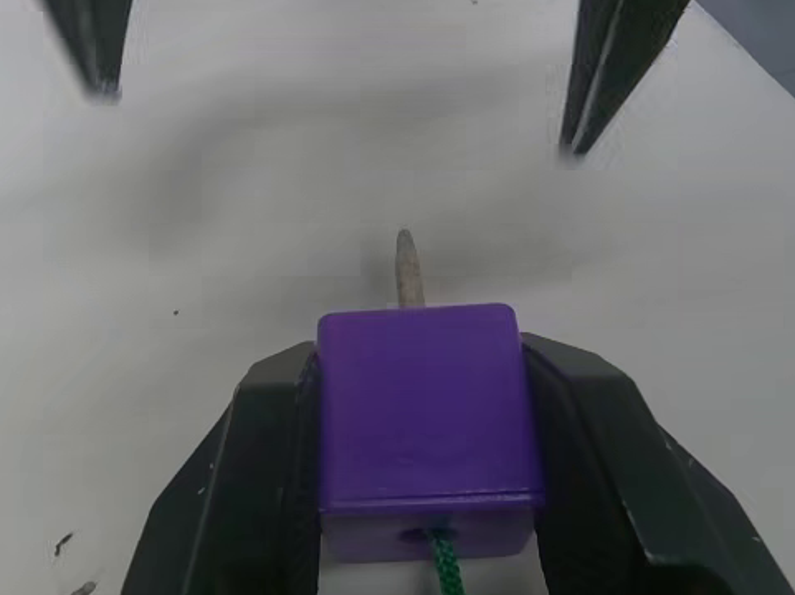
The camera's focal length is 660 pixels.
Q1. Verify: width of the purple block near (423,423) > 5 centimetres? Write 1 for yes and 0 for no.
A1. 0

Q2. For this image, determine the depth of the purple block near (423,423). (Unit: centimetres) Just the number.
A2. 8.2

